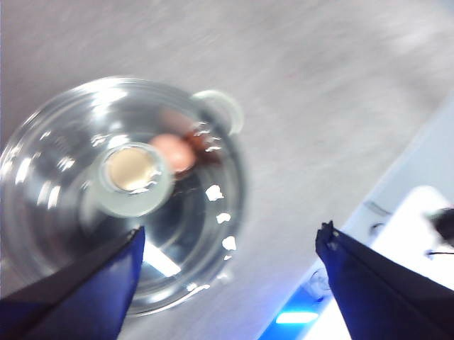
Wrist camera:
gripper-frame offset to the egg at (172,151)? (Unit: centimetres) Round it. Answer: Left 8cm / down 5cm / forward 28cm.
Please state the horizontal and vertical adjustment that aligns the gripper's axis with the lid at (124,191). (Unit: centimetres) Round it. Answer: Left 9cm / down 4cm.
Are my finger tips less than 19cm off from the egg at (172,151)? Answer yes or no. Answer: No.
